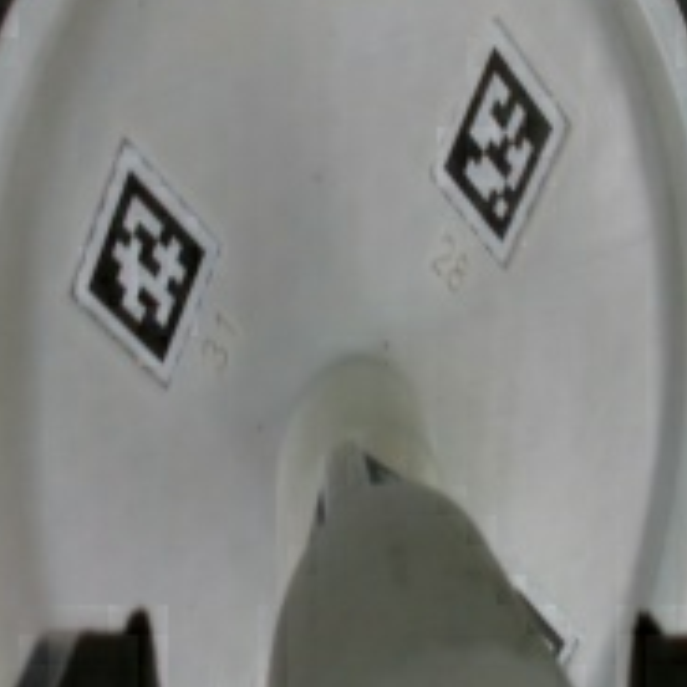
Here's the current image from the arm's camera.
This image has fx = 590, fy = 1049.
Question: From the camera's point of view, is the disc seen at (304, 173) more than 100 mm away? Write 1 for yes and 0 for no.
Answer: 1

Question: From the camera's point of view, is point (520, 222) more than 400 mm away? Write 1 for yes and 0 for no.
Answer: 0

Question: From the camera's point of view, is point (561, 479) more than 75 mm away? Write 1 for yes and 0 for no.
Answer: 1

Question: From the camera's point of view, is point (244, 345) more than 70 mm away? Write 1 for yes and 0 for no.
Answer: 1

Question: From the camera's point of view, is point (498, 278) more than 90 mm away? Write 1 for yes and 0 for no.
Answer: 1

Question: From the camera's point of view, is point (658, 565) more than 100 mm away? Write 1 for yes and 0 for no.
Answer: 1

